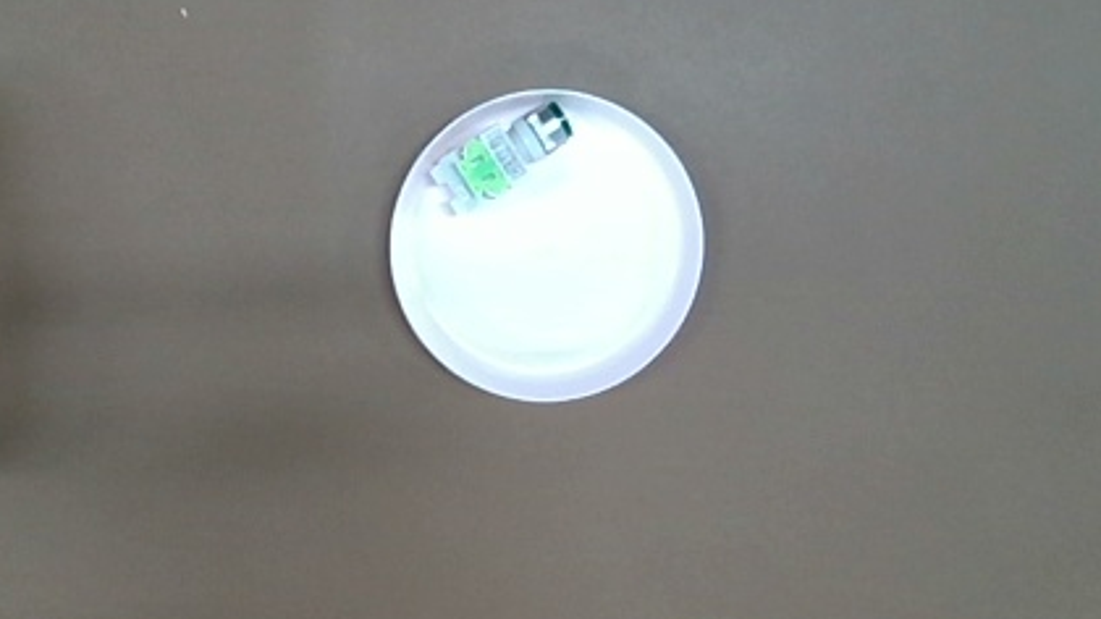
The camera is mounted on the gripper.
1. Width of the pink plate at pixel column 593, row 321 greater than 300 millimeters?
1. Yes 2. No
2
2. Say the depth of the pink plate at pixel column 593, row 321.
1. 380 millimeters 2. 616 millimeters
2
